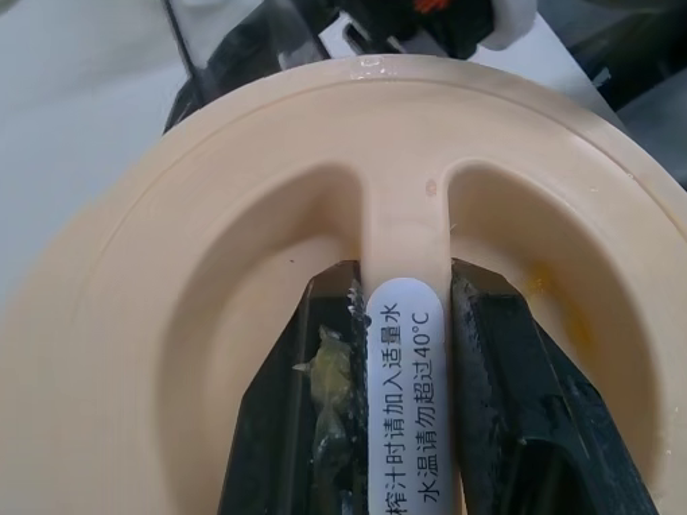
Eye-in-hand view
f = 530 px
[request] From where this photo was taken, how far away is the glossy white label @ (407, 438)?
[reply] 3.1 inches
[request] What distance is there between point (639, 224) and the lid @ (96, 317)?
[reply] 4.1 inches
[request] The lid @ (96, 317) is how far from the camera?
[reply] 3.8 inches
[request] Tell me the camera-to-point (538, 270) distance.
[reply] 4.5 inches
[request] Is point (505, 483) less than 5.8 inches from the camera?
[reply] Yes
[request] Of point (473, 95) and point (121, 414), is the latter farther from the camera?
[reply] No
